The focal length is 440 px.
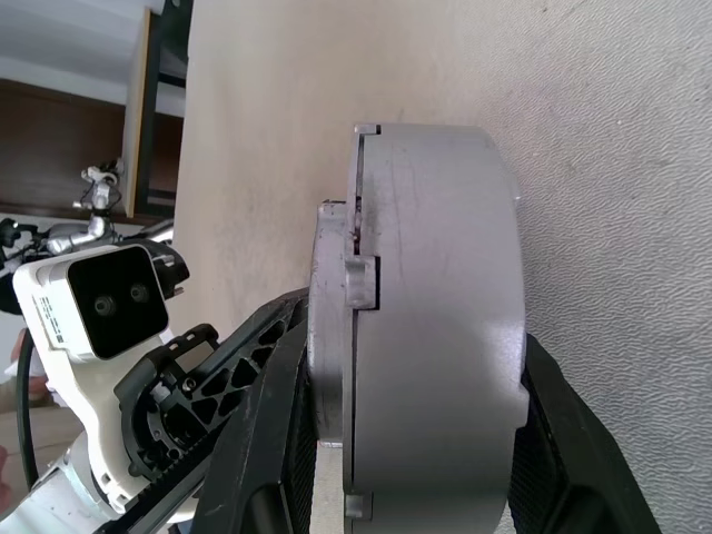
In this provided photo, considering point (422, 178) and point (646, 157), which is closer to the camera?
point (422, 178)

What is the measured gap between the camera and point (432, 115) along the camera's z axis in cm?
16.9

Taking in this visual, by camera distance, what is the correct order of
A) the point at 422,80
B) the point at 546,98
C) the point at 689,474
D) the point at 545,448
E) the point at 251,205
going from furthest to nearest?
1. the point at 251,205
2. the point at 422,80
3. the point at 546,98
4. the point at 689,474
5. the point at 545,448

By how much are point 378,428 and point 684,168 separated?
8.8cm

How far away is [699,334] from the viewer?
0.293ft

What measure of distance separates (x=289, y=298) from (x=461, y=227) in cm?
8.8

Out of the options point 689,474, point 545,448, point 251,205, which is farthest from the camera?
point 251,205

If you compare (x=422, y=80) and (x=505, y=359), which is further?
(x=422, y=80)

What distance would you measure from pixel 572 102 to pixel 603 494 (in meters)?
0.100

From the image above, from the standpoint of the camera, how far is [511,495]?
74 millimetres

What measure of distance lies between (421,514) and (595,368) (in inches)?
2.49

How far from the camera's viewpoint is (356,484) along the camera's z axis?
0.227 ft

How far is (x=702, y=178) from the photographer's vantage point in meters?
0.092

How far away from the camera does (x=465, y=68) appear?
0.155m

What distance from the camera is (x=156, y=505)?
0.430 ft

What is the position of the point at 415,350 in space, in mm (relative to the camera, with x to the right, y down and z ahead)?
(10, 13, 65)

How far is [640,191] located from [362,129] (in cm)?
6.9

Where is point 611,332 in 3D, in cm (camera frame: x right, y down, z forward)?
(6.4, 1.7, 10.5)

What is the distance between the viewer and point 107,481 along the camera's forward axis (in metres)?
0.148

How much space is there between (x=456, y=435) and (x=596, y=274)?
0.068 metres

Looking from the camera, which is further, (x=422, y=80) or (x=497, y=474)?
(x=422, y=80)

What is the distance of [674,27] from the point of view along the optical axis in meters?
0.099

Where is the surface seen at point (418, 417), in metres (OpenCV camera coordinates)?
(0.010, 0.023, 0.065)
